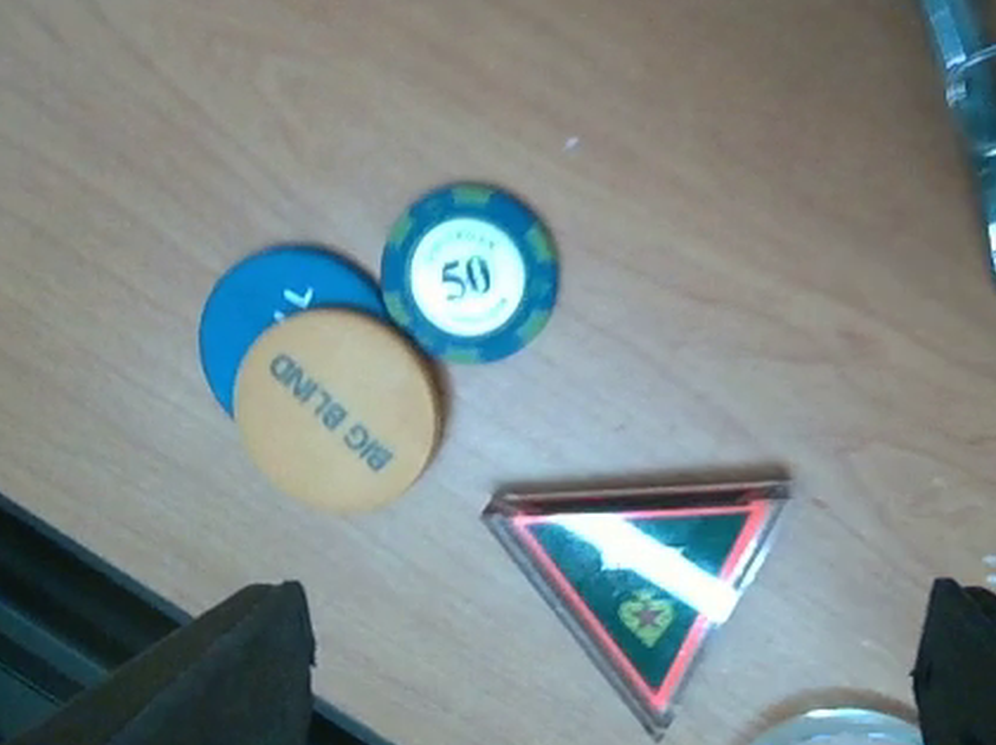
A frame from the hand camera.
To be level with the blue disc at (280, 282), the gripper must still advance 119 mm.
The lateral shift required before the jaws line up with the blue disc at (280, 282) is 77 mm to the left.
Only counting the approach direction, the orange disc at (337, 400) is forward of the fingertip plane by 108 mm.
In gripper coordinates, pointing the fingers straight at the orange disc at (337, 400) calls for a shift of 64 mm to the left and 39 mm down.
